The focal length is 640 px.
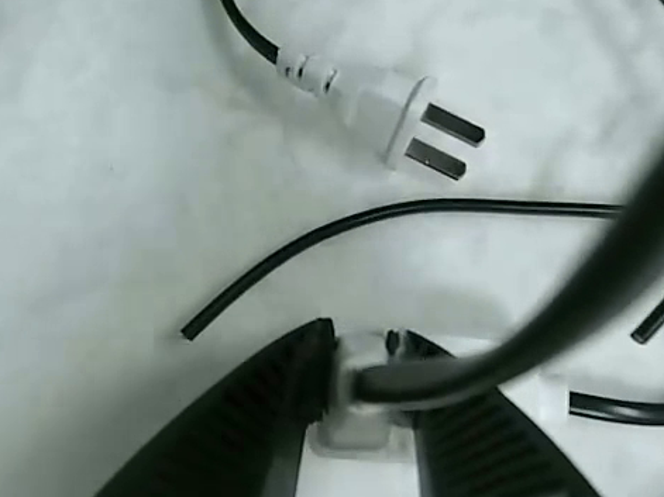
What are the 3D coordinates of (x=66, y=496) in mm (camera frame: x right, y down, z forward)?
(-62, 58, 155)

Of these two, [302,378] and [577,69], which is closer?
[302,378]

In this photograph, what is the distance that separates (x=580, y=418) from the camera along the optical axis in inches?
5.93

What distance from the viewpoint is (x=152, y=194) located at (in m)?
0.17

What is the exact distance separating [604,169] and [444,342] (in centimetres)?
6.1

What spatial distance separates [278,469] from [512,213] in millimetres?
93

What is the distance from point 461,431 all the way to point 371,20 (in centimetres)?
11.8

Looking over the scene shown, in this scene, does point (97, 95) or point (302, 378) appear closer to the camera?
point (302, 378)

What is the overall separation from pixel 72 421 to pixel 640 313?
13.9cm

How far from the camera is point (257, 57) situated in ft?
0.57

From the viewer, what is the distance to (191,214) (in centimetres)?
16.5

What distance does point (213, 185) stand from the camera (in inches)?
6.55

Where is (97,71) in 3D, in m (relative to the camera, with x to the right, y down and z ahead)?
(-0.062, -0.047, 0.175)

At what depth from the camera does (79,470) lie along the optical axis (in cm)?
15.6

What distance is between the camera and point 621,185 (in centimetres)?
15.9

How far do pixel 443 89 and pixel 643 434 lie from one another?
0.10m

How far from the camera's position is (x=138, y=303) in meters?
0.16

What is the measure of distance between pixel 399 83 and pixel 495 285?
56 millimetres

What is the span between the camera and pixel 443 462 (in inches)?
3.70

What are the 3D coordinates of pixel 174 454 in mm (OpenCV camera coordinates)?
(-23, 30, 94)
